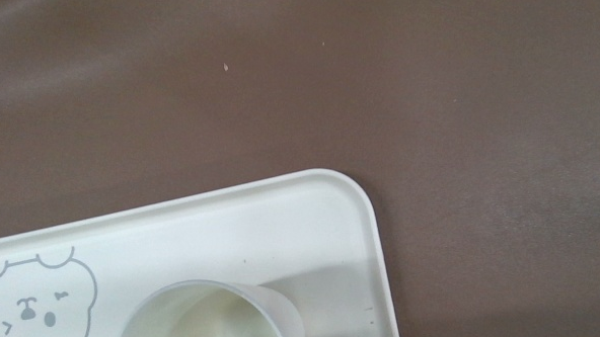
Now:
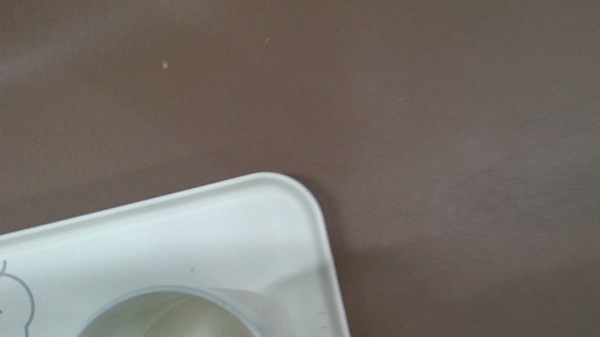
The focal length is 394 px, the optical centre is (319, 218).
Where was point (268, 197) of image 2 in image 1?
[320, 194]
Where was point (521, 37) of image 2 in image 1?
[578, 40]
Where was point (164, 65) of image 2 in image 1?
[225, 67]
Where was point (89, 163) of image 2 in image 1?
[152, 158]
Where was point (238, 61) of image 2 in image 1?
[295, 63]
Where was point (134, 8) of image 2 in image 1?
[199, 15]
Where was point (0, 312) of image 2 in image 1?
[67, 294]
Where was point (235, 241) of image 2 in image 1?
[287, 235]
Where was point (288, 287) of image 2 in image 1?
[337, 282]
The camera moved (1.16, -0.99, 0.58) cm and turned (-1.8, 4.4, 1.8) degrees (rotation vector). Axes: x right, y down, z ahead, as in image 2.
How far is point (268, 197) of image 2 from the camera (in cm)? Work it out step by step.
Match in image 1: (320, 194)
Lens distortion: small
Without the rotation = (320, 194) rotated by (1.8, -4.4, -1.8) degrees = (289, 182)
Parallax in x = 289 - 268 = 21 px
Pixels from centre = 289 - 319 = -30 px
Depth = (focal length * move right - pixels from centre * move ahead) / parallax = (394 * 1.16 - (-30) * 0.58) / 21 = (457.04 - (-17.4)) / 21 = 474.44 / 21 = 22.6 cm
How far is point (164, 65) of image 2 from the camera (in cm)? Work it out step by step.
Match in image 1: (225, 67)
Lens distortion: small
Without the rotation = (225, 67) rotated by (1.8, -4.4, -1.8) degrees = (186, 53)
Parallax in x = 186 - 164 = 22 px
Pixels from centre = 186 - 319 = -133 px
Depth = (focal length * move right - pixels from centre * move ahead) / parallax = (394 * 1.16 - (-133) * 0.58) / 22 = (457.04 - (-77.14)) / 22 = 534.18 / 22 = 24.3 cm
